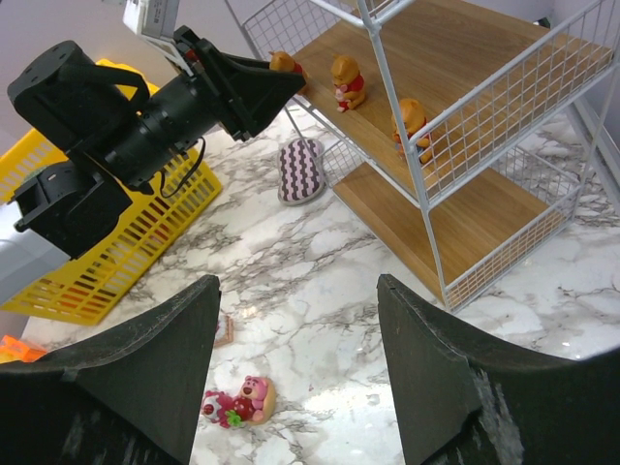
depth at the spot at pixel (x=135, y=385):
3.1 inches
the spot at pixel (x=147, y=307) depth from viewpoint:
28.0 inches
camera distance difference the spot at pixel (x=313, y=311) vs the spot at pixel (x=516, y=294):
4.0 inches
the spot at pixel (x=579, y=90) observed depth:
11.7 inches
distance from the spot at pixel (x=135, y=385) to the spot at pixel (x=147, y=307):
27.4 inches
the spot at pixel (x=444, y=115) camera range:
9.2 inches
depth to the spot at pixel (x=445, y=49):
14.5 inches
